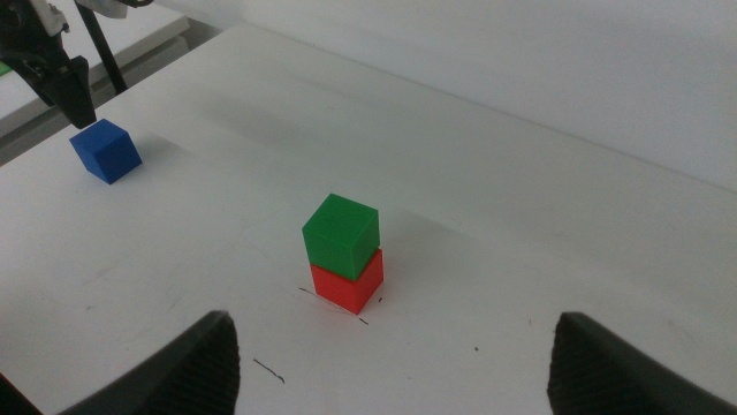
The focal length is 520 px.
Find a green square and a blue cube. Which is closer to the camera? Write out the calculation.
Green square: pixel (341, 228), depth ≈ 45.5 cm
Blue cube: pixel (104, 143), depth ≈ 60.8 cm
Compare the depths: 45.5 < 60.8
Answer: green square
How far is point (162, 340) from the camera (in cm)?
49.9
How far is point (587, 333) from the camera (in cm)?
10.2
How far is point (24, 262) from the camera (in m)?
0.569
